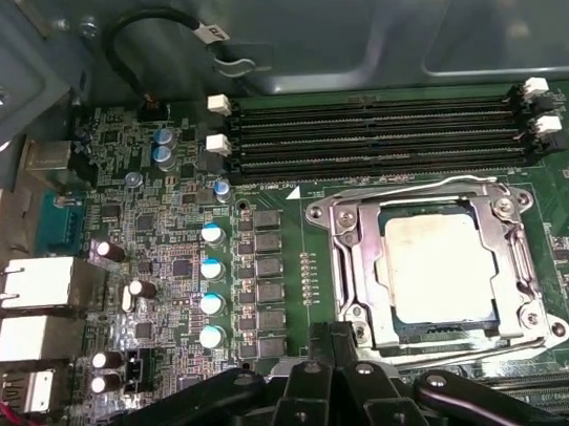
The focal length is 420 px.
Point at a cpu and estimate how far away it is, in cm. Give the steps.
Pixel: (439, 268)
Endpoints: (377, 271), (493, 265)
Size in the image = √((493 - 377)² + (271 - 265)²) = 116 px
Physical size ≈ 4.9 cm
Depth = focal length · physical size / size in the image = 420 · 4.9 / 116 = 17.7 cm
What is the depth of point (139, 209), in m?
0.186
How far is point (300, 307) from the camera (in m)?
0.171
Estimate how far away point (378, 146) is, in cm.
19.5
